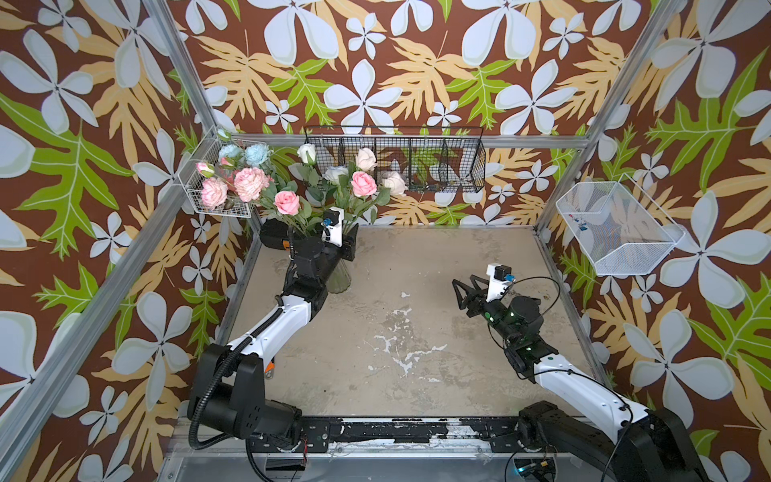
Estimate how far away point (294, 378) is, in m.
0.856
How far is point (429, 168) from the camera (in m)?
1.041
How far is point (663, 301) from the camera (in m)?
0.703
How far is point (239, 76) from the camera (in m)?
0.821
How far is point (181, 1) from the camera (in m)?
0.698
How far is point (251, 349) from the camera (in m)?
0.464
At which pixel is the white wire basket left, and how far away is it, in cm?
(223, 177), 63.2 cm
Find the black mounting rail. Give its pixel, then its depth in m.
(309, 434), 0.754 m
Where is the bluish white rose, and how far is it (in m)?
(332, 173), 0.814 m
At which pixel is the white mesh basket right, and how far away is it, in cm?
(620, 232), 83.4 cm
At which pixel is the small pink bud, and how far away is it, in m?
(205, 169), 0.583 m
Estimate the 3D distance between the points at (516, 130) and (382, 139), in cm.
43.2
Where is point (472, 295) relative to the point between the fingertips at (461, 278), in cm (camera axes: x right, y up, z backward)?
0.1, -3.4, 9.3
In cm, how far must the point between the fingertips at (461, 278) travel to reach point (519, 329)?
20.9
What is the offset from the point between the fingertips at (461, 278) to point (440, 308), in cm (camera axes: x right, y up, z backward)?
-2.2, -11.5, -18.8
